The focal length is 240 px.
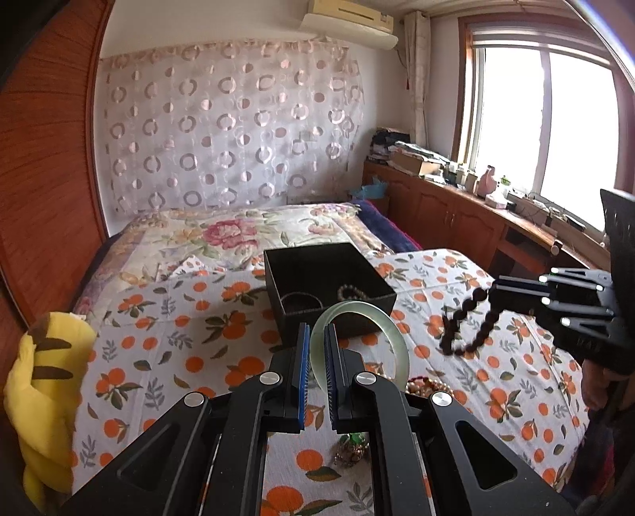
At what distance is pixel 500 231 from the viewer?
1.065 m

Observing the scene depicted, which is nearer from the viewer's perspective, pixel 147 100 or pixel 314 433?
pixel 314 433

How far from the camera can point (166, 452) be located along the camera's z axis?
0.145 ft

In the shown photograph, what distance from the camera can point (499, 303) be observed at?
0.147 m

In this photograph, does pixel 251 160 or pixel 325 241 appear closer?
pixel 325 241

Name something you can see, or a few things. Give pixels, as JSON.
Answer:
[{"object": "pale green bangle", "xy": [391, 337]}]

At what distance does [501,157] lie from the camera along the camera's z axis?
1.342 meters

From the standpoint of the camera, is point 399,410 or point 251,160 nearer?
point 399,410

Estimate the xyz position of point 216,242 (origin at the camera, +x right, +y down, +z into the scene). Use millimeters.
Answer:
(-447, -124, 1022)

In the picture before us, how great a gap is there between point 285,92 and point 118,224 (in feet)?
6.031

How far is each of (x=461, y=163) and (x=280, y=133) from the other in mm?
1519

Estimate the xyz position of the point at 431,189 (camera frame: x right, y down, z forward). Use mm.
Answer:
(806, -566, 1517)

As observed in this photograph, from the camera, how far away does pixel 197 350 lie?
0.239 m

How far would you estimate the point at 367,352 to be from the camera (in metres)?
0.259

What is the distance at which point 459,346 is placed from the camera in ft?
0.873

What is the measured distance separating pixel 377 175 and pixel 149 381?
7.301ft

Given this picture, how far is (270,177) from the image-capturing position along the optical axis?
1996 millimetres

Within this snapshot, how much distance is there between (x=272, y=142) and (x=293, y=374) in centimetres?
209.9
